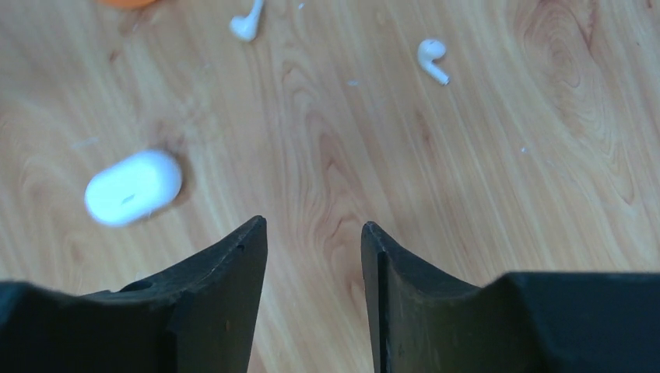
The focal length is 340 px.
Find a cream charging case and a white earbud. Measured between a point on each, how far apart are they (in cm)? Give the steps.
Cream charging case: at (134, 188), depth ≈ 22.0 cm
White earbud: at (432, 50), depth ≈ 22.4 cm
Gap in the image plane ≈ 21.9 cm
Depth gap = 22.4 − 22.0 = 0.4 cm
Total distance = √(gap in the image plane² + depth gap²) = √(21.9² + 0.4²) = 21.9 cm
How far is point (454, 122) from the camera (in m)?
0.23
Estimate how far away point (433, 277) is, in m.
0.08
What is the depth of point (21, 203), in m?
0.25
